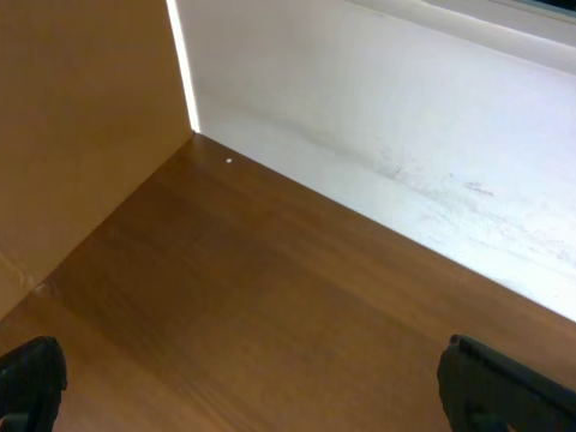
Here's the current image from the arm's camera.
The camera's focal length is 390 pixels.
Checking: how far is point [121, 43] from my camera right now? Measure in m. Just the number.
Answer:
0.565
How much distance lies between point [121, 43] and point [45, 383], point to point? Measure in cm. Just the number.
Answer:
59.8
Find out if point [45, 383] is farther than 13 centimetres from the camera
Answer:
no
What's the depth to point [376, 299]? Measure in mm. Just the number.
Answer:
640
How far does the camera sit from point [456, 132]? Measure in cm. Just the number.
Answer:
51.2
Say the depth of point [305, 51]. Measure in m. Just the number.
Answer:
0.542
